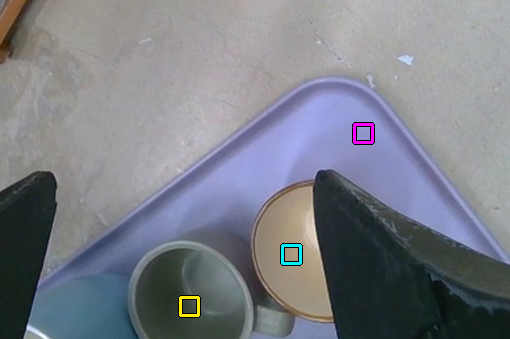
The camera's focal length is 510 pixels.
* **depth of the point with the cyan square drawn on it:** 24.0 centimetres.
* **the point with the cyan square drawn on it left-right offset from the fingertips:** Right 4.6 centimetres.
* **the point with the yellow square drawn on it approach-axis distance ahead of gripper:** 3.0 centimetres.
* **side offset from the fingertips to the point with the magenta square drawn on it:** Right 9.2 centimetres.
